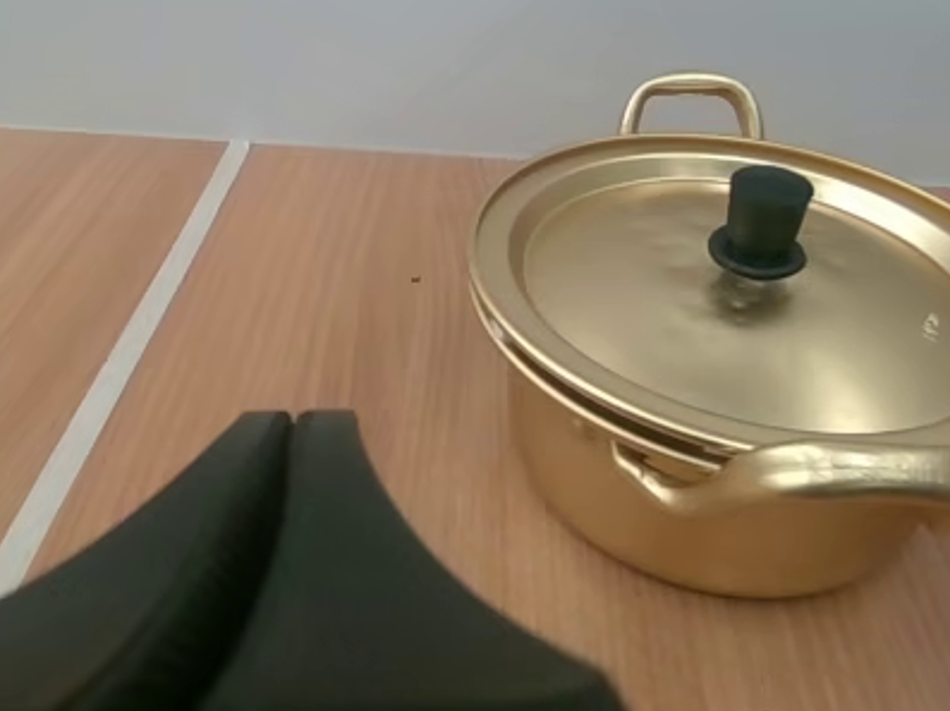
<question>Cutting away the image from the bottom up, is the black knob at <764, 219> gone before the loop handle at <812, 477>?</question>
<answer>No</answer>
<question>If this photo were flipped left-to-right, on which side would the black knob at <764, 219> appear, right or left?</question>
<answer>Left</answer>
